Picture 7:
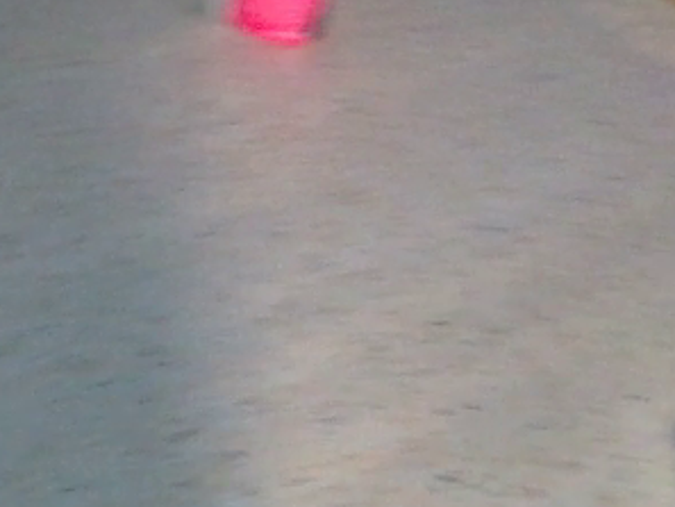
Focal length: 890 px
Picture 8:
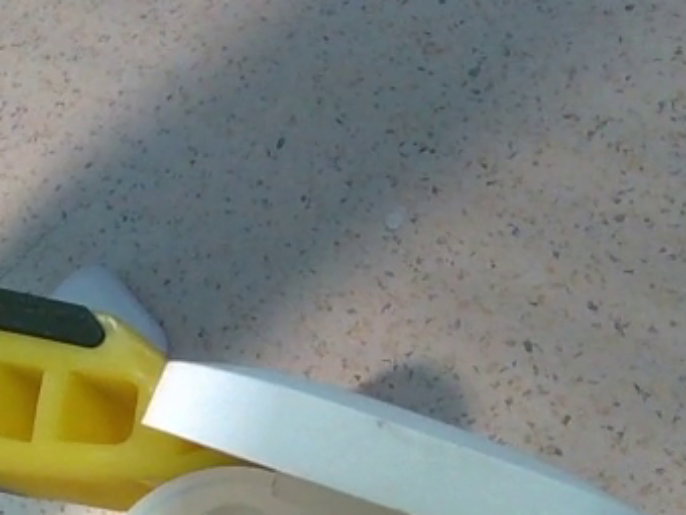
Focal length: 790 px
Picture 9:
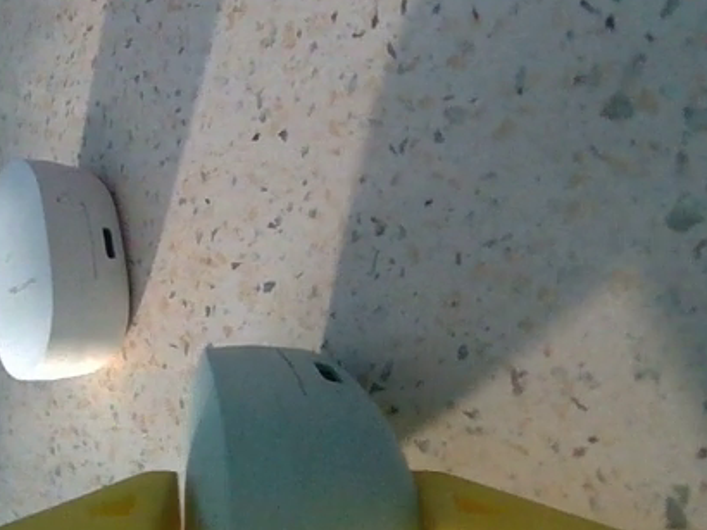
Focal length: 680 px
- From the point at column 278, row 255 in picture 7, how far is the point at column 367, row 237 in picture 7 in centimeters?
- ~3.9 cm
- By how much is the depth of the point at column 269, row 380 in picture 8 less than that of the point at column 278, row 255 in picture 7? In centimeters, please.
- 28.6 cm
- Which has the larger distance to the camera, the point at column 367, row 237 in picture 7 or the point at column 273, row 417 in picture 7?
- the point at column 367, row 237 in picture 7
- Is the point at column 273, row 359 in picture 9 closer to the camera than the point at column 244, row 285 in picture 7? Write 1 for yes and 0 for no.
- 1
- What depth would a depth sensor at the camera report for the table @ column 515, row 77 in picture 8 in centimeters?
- ~33.5 cm
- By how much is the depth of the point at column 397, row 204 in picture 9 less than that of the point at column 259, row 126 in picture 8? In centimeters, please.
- 23.7 cm
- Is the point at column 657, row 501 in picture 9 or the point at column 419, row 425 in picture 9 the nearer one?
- the point at column 657, row 501 in picture 9
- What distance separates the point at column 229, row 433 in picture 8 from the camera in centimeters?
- ~7.6 cm
